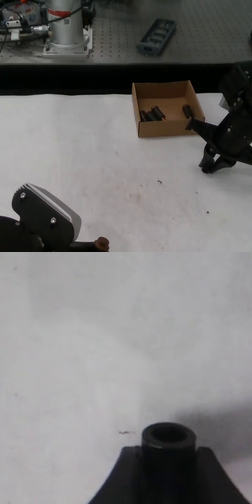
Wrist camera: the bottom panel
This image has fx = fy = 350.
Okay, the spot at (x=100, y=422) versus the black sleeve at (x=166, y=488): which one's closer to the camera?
Closer: the black sleeve at (x=166, y=488)
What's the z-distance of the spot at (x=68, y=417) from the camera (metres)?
0.147 metres from the camera.
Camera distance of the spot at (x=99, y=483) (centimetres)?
Depth: 15.1 centimetres.
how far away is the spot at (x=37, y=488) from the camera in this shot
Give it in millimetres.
The camera is 165 millimetres from the spot at (x=37, y=488).
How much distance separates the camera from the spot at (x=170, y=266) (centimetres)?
Looks like 11.3 centimetres.
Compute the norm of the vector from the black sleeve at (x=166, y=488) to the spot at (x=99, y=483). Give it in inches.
2.0 inches or so.
